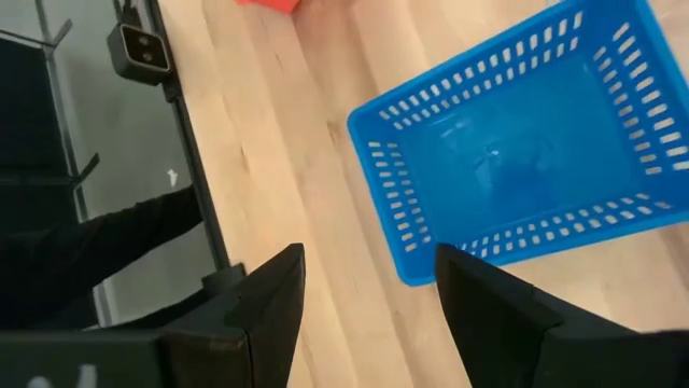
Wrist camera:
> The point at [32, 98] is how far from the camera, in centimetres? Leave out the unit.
179.8
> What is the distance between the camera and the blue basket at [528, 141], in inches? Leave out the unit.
8.9
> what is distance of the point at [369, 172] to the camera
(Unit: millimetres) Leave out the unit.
216
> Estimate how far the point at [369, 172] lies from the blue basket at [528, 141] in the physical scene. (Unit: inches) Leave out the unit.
4.2
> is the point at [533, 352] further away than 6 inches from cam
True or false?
False
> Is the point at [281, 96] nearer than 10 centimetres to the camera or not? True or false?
False
